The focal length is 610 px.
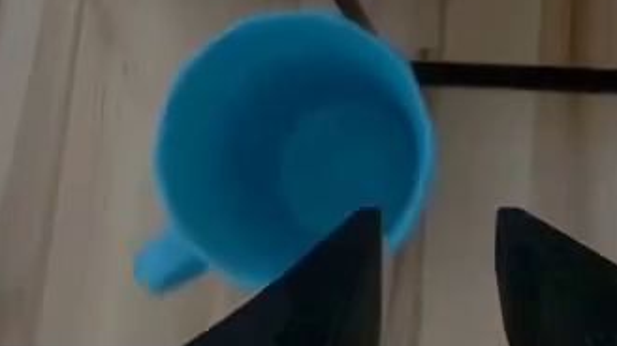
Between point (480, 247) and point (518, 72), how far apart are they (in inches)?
3.18

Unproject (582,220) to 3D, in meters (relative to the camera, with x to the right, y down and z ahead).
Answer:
(0.120, 0.021, 0.254)

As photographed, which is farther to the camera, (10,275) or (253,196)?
(10,275)

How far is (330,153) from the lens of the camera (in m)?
0.27

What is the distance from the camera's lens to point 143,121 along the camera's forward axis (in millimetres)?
309

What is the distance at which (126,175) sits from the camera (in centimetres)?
30.9

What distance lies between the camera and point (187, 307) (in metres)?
0.30

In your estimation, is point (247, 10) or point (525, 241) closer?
point (525, 241)

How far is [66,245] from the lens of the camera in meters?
0.32

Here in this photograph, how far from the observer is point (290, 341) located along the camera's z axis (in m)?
0.06

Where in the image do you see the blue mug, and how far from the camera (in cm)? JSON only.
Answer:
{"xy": [288, 147], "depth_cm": 26.5}

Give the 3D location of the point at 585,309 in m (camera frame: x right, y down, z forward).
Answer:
(0.032, 0.016, 0.067)

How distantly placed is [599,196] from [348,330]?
0.22 meters

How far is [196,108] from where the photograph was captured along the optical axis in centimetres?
20.9

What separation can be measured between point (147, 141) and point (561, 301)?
260 millimetres

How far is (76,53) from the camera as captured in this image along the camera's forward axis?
1.053ft

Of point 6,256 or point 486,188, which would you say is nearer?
point 486,188
